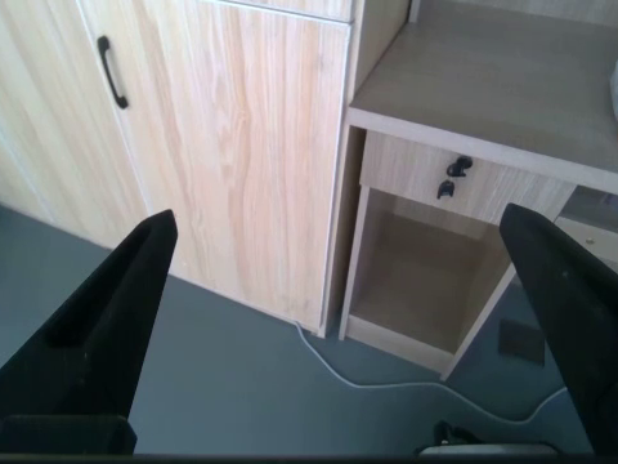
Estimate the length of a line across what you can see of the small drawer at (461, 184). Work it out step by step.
Actual size ≈ 28.7 cm
Edge pixels: (365, 159), (559, 210)
Apparent size = √((559 - 365)² + (210 - 159)²) = 201 px
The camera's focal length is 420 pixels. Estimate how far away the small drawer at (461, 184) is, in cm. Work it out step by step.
Distance from the camera = focal length · actual size / apparent size = 420 · 28.7 / 201 = 60.0 cm
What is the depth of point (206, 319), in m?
1.14
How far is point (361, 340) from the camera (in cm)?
109.4
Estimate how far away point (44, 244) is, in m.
1.24
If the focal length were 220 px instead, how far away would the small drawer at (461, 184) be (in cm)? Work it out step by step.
Distance from the camera = focal length · actual size / apparent size = 220 · 28.7 / 201 = 31.4 cm
